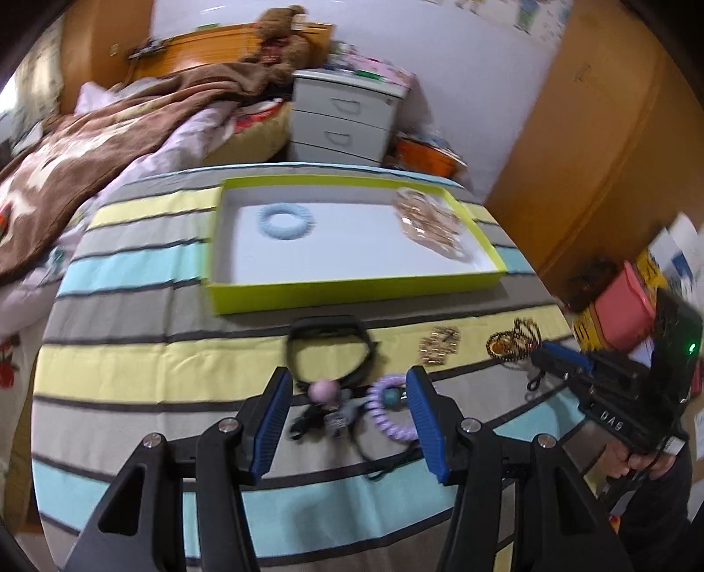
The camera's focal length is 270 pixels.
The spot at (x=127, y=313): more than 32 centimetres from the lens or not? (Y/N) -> N
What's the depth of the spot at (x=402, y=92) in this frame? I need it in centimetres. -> 72 centimetres
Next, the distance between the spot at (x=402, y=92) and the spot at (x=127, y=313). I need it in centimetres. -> 99 centimetres
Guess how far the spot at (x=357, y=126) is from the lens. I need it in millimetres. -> 829 millimetres
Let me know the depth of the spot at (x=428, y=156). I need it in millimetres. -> 1054 millimetres
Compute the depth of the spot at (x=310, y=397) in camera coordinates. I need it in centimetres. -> 16 centimetres
